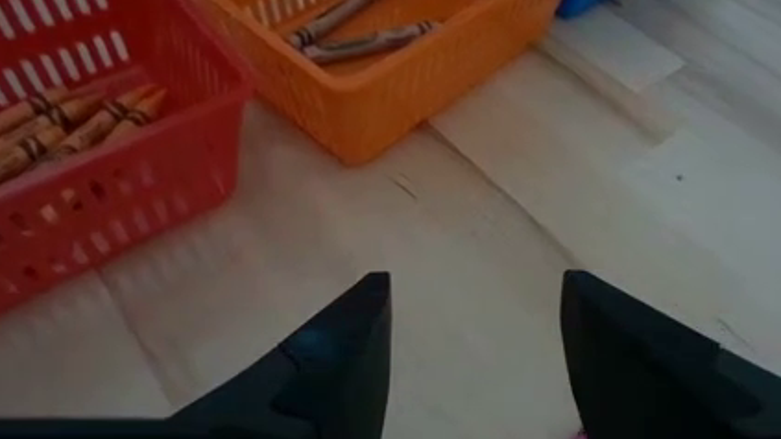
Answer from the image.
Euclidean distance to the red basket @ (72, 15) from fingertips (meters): 0.21
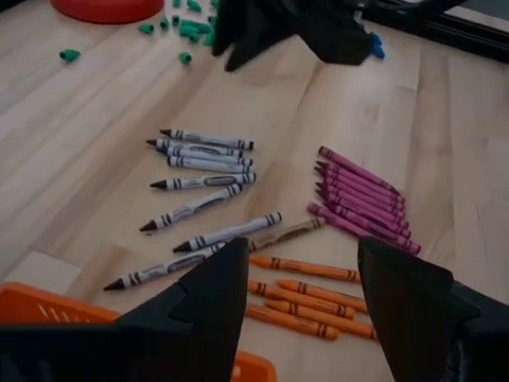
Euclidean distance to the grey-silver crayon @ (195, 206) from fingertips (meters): 0.20
